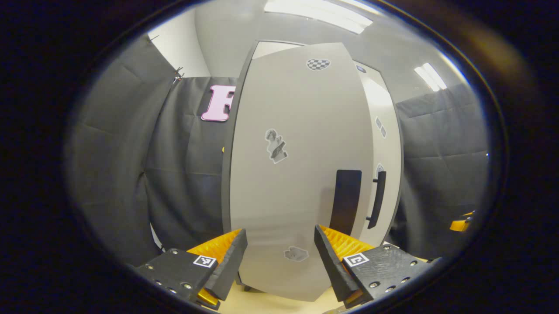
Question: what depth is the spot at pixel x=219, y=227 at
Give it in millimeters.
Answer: Roughly 710 millimeters.

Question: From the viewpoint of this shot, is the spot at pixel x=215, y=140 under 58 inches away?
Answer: Yes.

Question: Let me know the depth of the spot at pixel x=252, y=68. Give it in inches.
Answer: Roughly 12.4 inches.

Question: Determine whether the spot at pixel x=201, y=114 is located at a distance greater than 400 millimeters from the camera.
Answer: Yes.

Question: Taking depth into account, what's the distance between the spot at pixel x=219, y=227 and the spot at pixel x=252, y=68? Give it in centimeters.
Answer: Roughly 91.0 centimeters.

